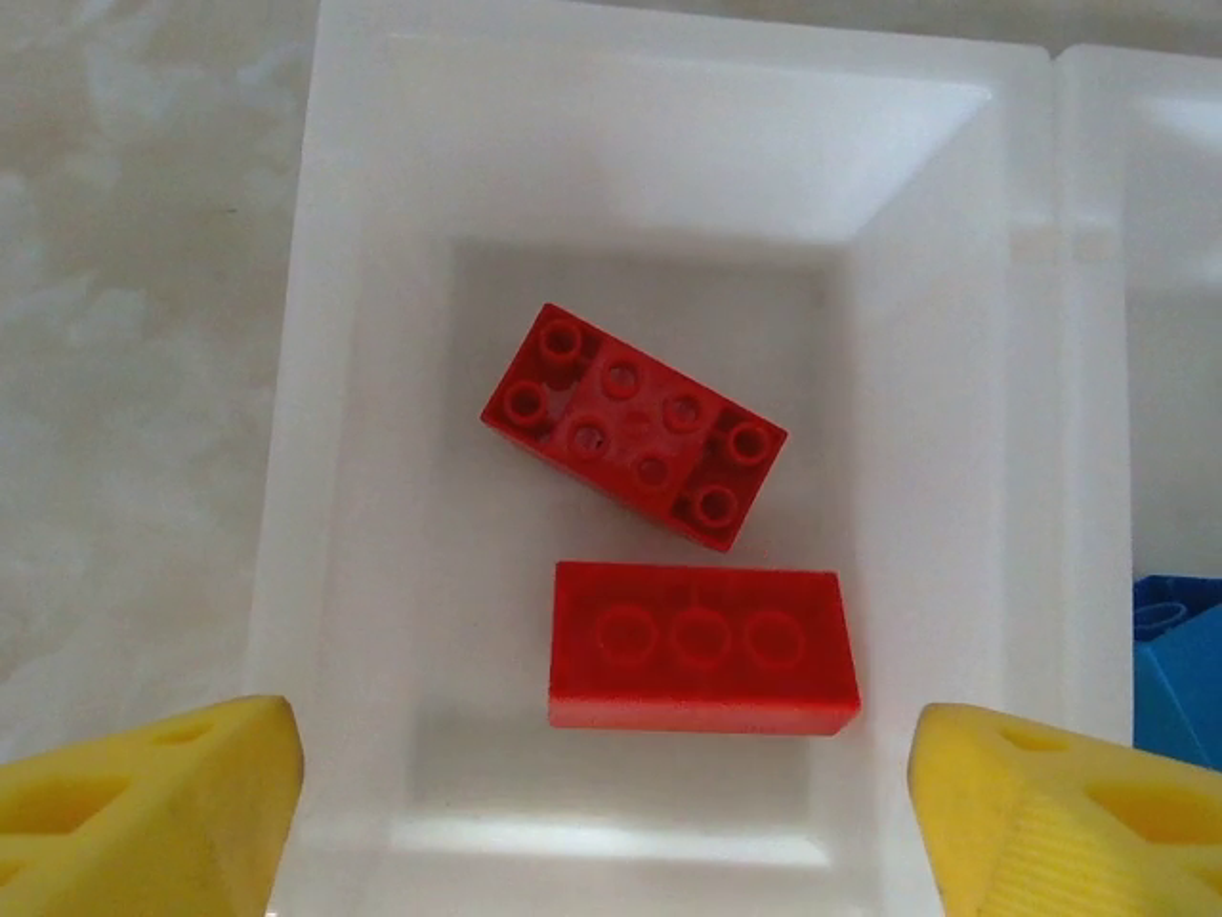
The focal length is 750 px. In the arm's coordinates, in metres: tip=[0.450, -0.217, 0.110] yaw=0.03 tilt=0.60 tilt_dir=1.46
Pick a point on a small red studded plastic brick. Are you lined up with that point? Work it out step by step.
Small red studded plastic brick: pixel (659, 648)
Going straight down, the gripper lands at: (573, 671)
Error right in the picture ~ 0.018 m
Error up in the picture ~ 0.004 m
Picture right, in the arm's axes = (cos(yaw), sin(yaw)) = (cos(0.03), sin(0.03)) = (1.000, 0.030)
Picture up, in the arm's axes = (-sin(yaw), cos(yaw)) = (-0.030, 1.000)
Move = error right * picture right + error up * picture up = 0.018 * (1.000, 0.030) + 0.004 * (-0.030, 1.000) = (0.018, 0.005) m
Goal = tip + move = (0.450, -0.217) + (0.018, 0.005) = (0.468, -0.212) m
Length of the move = sqrt(0.018**2 + 0.005**2) = 0.019 m
Lined up (within 0.02 m)? 0.019 < 0.02, so yes
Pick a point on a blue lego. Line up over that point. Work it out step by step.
Blue lego: pixel (1177, 610)
Going straight down, the gripper lands at: (573, 671)
Error right in the picture ~ 0.141 m
Error up in the picture ~ 0.012 m
Picture right, in the arm's axes = (cos(yaw), sin(yaw)) = (cos(0.03), sin(0.03)) = (1.000, 0.030)
Picture up, in the arm's axes = (-sin(yaw), cos(yaw)) = (-0.030, 1.000)
Move = error right * picture right + error up * picture up = 0.141 * (1.000, 0.030) + 0.012 * (-0.030, 1.000) = (0.141, 0.016) m
Goal = tip + move = (0.450, -0.217) + (0.141, 0.016) = (0.591, -0.201) m
Length of the move = sqrt(0.141**2 + 0.016**2) = 0.142 m
Lined up already (within 0.02 m)? 0.142 >= 0.02, so no
